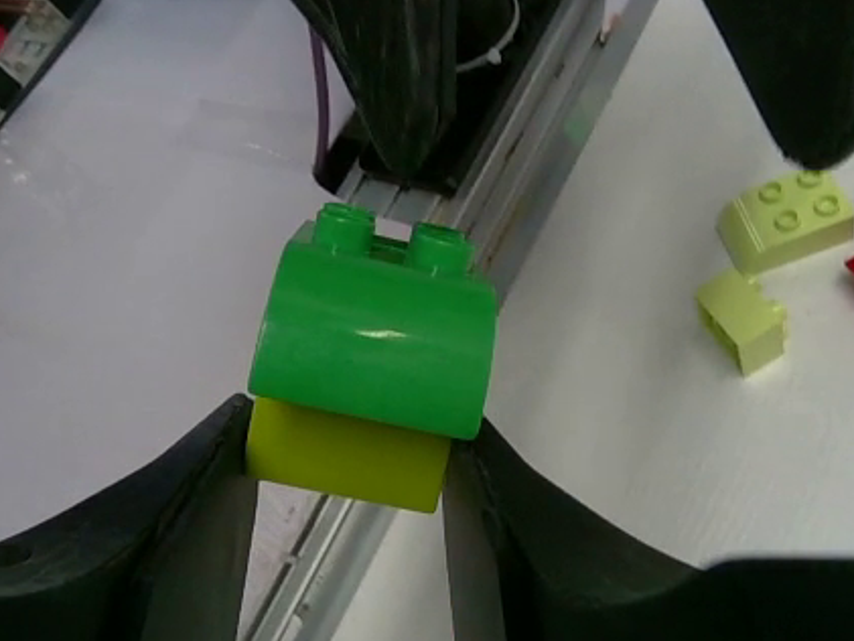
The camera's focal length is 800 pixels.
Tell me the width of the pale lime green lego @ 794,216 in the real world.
1.4 in.

